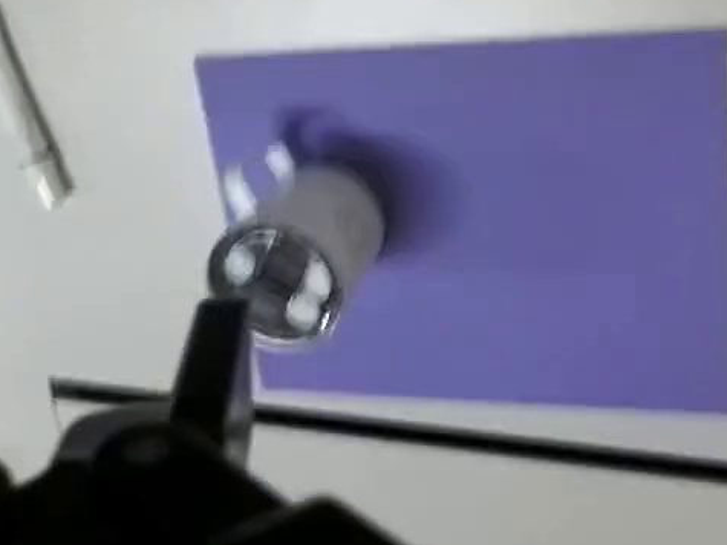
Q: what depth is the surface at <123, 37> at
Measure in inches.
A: The depth is 28 inches.
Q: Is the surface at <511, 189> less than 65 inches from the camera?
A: Yes.
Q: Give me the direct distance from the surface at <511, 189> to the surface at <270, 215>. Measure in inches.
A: It's about 6 inches.
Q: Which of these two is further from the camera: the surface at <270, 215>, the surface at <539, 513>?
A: That's the surface at <539, 513>.
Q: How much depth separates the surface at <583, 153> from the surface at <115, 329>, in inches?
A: That's about 6 inches.
